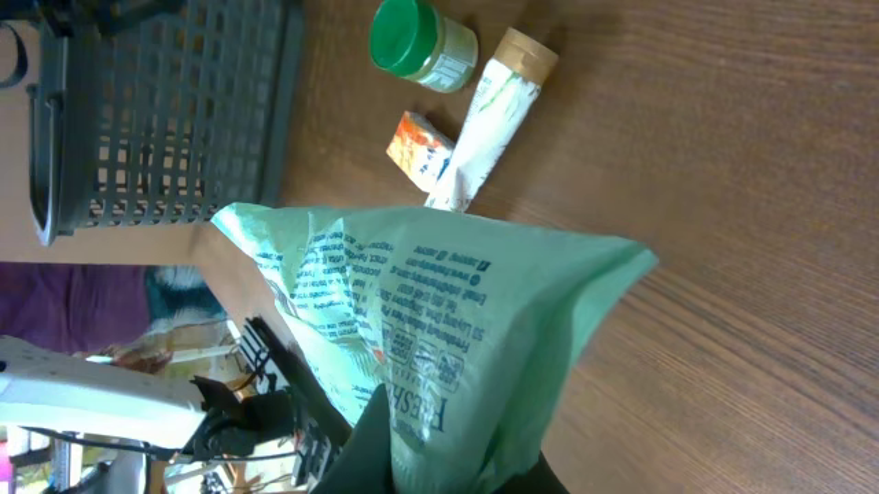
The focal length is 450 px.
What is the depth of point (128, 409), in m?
0.443
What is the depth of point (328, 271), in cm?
9.7
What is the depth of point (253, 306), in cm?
76.2
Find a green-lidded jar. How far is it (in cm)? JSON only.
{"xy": [422, 45], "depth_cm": 37.7}
